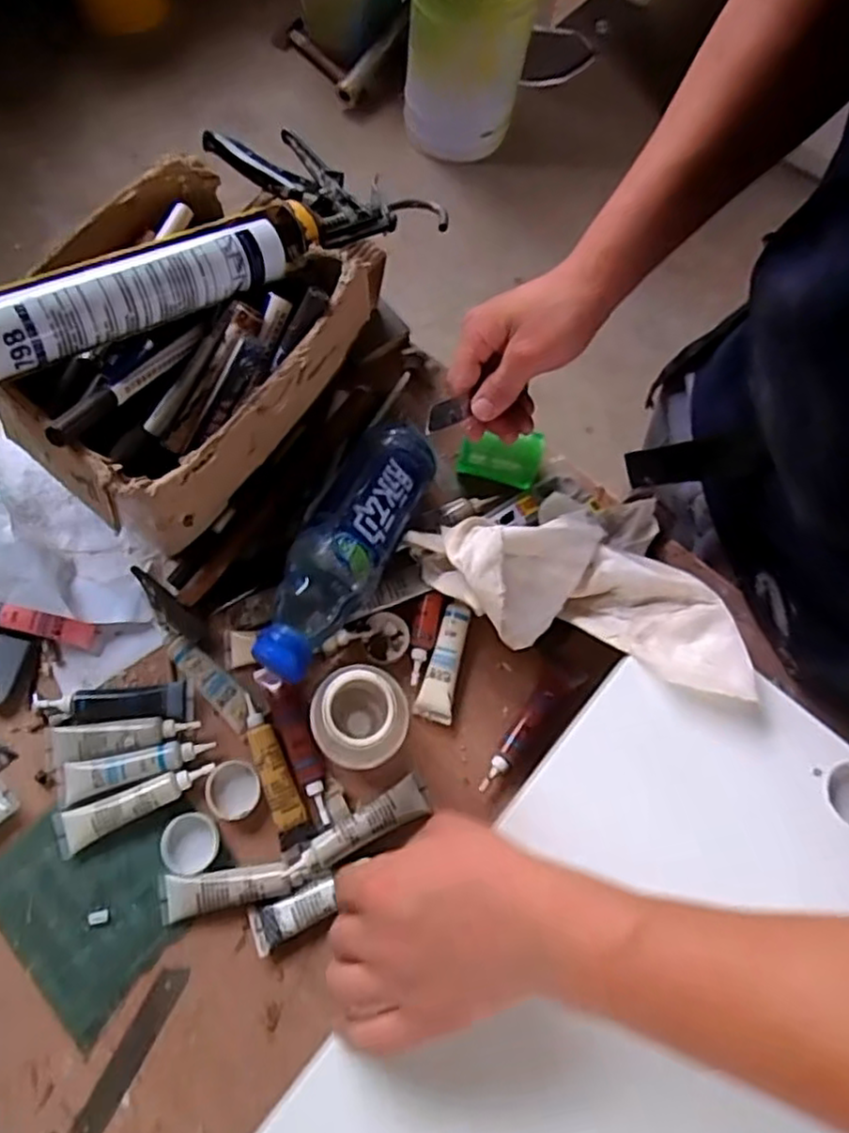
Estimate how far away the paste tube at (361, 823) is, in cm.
45.6
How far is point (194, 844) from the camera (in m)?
0.451
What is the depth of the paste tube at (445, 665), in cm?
50.3
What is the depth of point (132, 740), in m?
0.476
